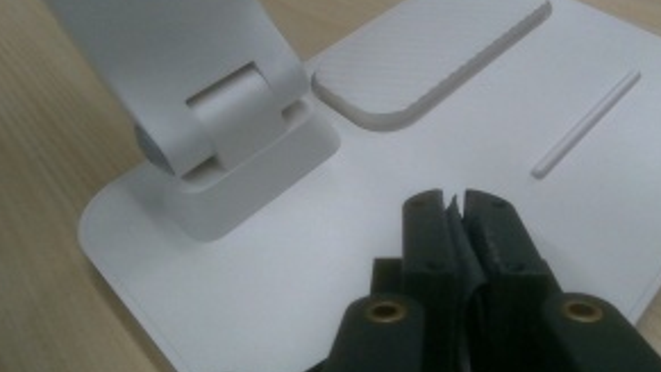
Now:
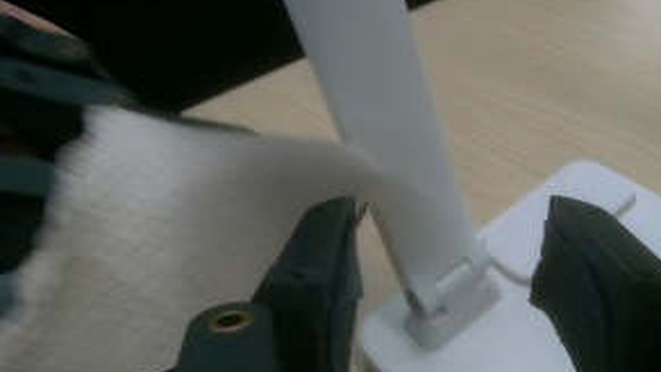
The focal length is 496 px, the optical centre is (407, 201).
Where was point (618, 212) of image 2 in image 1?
[528, 22]
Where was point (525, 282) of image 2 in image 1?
[379, 124]
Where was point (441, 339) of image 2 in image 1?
[222, 218]
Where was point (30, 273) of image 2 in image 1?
out of view
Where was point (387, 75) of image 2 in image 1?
out of view
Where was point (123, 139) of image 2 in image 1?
out of view
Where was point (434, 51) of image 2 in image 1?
out of view
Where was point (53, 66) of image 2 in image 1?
moved
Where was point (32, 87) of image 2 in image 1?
out of view
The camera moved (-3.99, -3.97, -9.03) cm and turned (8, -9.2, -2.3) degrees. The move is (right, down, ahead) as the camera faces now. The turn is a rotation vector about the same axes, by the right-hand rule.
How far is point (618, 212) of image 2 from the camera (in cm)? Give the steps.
Match in image 1: (528, 22)
Lens distortion: small
Without the rotation = (528, 22) rotated by (-8, 9.2, 2.3) degrees = (616, 96)
Shift in y = 96 - 212 = -116 px
Pixels from centre = 96 - 201 = -105 px
Depth = (focal length × move down - pixels from centre × move ahead) / shift = (496 × (-3.97) - (-105) × (-9.03)) / (-116) = (-1969.12 - 948.15) / (-116) = -2917.27 / (-116) = 25.1 cm
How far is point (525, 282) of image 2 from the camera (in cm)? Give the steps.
Match in image 1: (379, 124)
Lens distortion: small
Without the rotation = (379, 124) rotated by (-8, 9.2, 2.3) degrees = (461, 194)
Shift in y = 194 - 282 = -88 px
Pixels from centre = 194 - 201 = -7 px
Depth = (focal length × move down - pixels from centre × move ahead) / shift = (496 × (-3.97) - (-7) × (-9.03)) / (-88) = (-1969.12 - 63.21) / (-88) = -2032.33 / (-88) = 23.1 cm
